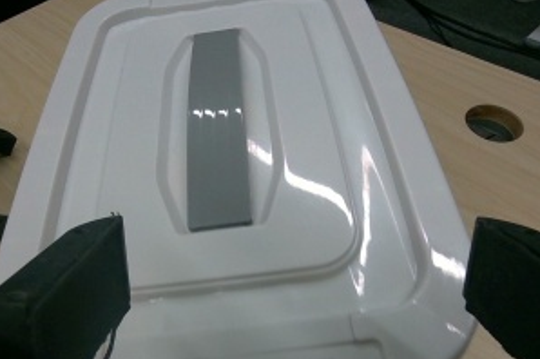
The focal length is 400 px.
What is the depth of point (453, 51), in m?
0.42
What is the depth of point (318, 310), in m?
0.14
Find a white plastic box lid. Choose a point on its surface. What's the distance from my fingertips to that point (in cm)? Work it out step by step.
Where the fingertips would meet: pixel (291, 229), depth ~ 11.2 cm
White plastic box lid: pixel (296, 312), depth ~ 14.1 cm
Forward = object depth - fingertip depth = 14.1 - 11.2 = 2.9 cm
Right of the fingertips ~ 0.4 cm
Down from the fingertips ~ 3.2 cm
Straight-line distance = sqrt(forward**2 + right**2 + down**2) = sqrt(2.9**2 + 0.4**2 + 3.2**2) = 4.3 cm
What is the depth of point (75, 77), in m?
0.23
